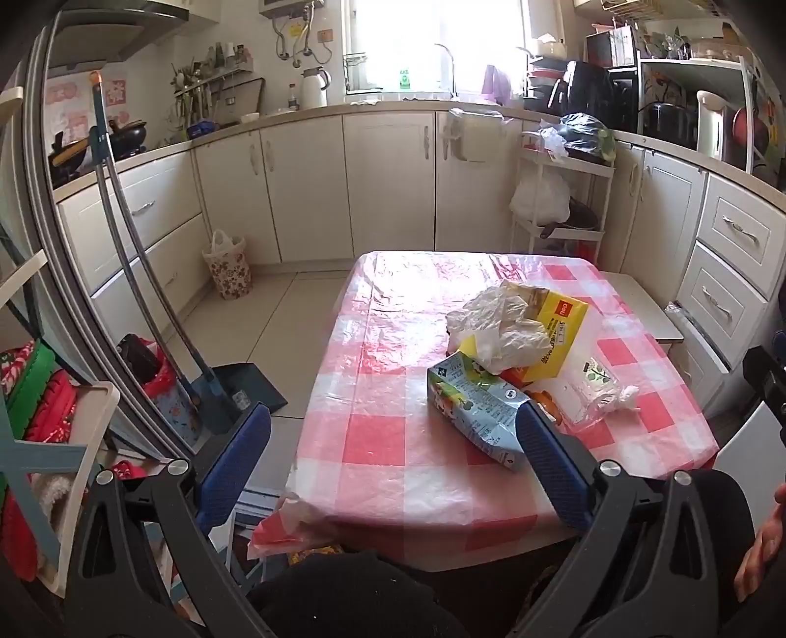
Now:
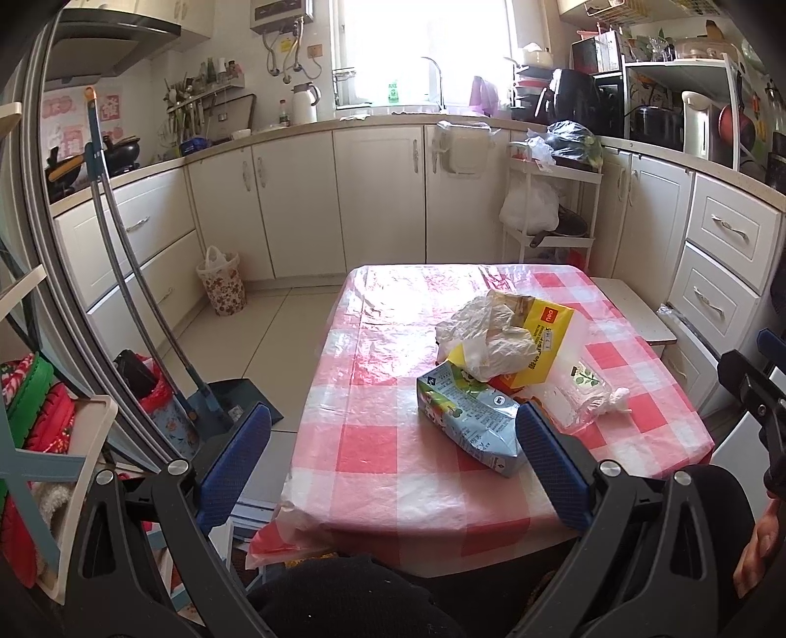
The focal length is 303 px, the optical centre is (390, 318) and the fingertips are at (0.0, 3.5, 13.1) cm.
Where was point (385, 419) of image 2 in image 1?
[393, 409]
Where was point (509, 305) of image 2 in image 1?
[523, 296]
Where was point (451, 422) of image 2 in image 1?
[461, 415]
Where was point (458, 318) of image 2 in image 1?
[469, 308]
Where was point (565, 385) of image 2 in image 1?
[576, 381]
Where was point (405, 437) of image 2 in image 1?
[414, 429]
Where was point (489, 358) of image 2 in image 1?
[501, 351]
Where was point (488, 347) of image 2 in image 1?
[500, 339]
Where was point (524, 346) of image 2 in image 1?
[537, 340]
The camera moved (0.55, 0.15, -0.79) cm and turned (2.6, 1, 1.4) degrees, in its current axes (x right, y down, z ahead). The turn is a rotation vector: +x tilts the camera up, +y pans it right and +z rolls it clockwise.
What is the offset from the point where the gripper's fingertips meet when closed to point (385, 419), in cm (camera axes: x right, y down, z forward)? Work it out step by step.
In image 1: (393, 409)
Lens distortion: small
Without the rotation = (393, 409) rotated by (-2.6, -1, -1.4) degrees = (390, 424)
Parallax in x = 390 - 385 = 5 px, too small to triangulate
Depth ~ 30.2 cm
Right of the camera ~ -0.6 cm
Down from the camera ~ 10.4 cm
Offset = (right, down, depth) - fingertips = (-0.6, 10.4, 30.2) - (0.0, 3.5, 13.1) = (-0.6, 6.9, 17.1) cm
Between the fingers? no
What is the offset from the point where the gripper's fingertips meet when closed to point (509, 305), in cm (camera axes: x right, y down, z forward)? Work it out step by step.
In image 1: (523, 296)
Lens distortion: small
Without the rotation = (523, 296) rotated by (-2.6, -1, -1.4) degrees = (516, 307)
Parallax in x = 516 - 509 = 7 px, too small to triangulate
Depth ~ 30.8 cm
Right of the camera ~ 12.8 cm
Down from the camera ~ -1.4 cm
Offset = (right, down, depth) - fingertips = (12.8, -1.4, 30.8) - (0.0, 3.5, 13.1) = (12.8, -4.9, 17.7) cm
Between the fingers? no
